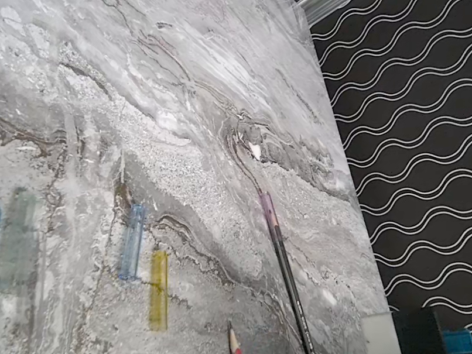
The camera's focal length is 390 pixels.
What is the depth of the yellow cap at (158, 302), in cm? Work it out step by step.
True size ≈ 4.8 cm
Opposite edges: (157, 331), (160, 250)
Apparent size = √((160 − 157)² + (331 − 250)²) = 81 px
Distance = focal length × true size ÷ apparent size = 390 × 4.8 ÷ 81 = 23.1 cm
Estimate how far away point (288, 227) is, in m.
0.414
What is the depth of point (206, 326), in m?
0.275
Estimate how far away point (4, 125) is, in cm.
20.3
